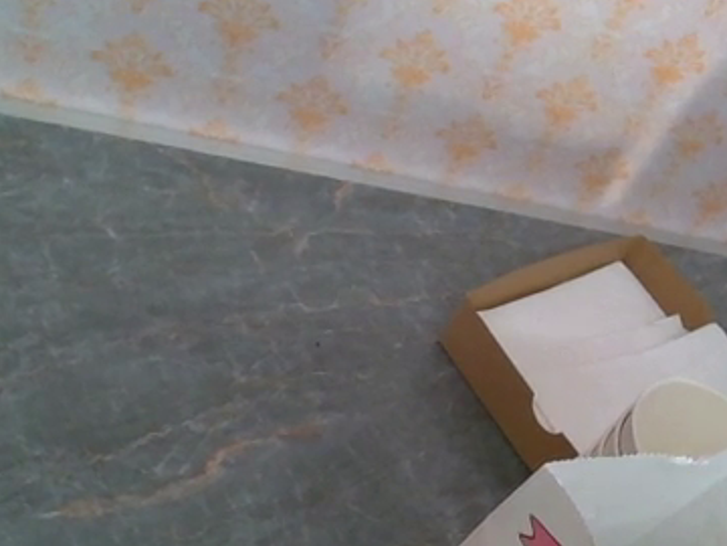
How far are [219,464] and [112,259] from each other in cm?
16.8

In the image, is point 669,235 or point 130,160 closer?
point 130,160

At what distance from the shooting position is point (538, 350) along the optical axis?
592mm

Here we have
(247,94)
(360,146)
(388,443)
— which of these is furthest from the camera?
(360,146)

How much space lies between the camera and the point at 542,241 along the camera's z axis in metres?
0.72

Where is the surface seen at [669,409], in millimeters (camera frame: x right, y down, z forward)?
(156, 69, 389)

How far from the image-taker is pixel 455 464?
0.53 m

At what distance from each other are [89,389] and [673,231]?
2.015 feet

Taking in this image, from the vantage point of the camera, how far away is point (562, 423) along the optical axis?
0.55m

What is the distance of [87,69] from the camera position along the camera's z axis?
642 millimetres

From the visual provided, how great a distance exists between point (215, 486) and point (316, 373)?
0.11m

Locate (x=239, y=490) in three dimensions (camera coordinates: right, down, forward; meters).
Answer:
(-0.074, 0.130, 0.473)

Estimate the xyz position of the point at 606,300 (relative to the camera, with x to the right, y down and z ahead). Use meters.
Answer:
(0.205, 0.023, 0.656)

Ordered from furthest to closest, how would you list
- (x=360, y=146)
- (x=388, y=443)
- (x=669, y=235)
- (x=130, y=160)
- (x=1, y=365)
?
(x=669, y=235) > (x=360, y=146) > (x=130, y=160) > (x=388, y=443) > (x=1, y=365)

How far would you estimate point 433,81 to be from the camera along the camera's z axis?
675mm

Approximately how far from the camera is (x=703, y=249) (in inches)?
31.50

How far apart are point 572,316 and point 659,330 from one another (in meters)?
0.08

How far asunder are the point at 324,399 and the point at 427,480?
0.09 metres

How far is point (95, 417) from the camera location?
1.564 feet

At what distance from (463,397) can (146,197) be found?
0.906 feet

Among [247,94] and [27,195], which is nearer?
[27,195]

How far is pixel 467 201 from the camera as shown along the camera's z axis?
0.73m

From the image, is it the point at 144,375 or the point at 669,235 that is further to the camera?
the point at 669,235
